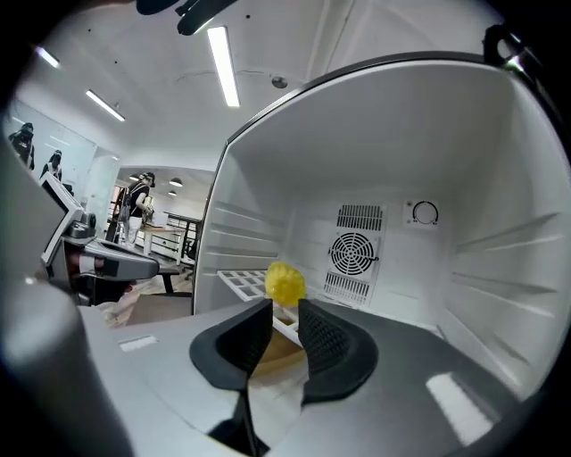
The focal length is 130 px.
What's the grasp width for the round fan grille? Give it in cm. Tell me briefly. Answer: Somewhere near 8.1 cm.
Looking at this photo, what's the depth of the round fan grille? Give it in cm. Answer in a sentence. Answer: The camera is 23.9 cm from the round fan grille.
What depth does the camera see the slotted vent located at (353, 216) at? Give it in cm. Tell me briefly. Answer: Approximately 25.4 cm.
